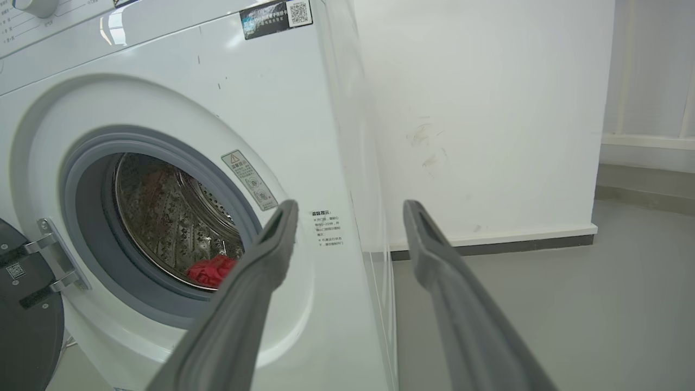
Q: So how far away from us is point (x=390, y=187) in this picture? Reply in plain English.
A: 949 millimeters from the camera.
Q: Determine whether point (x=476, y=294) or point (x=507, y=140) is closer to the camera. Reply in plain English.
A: Pretty sure it's point (x=476, y=294).
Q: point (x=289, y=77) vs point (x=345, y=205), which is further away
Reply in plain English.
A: Point (x=345, y=205), it's more distant.
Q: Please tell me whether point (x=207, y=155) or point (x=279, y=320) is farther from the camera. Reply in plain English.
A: It would be point (x=279, y=320).
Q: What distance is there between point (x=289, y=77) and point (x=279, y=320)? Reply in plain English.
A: I'd say 356 millimeters.
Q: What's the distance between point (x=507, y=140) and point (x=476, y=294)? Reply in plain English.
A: That's roughly 914 millimeters.
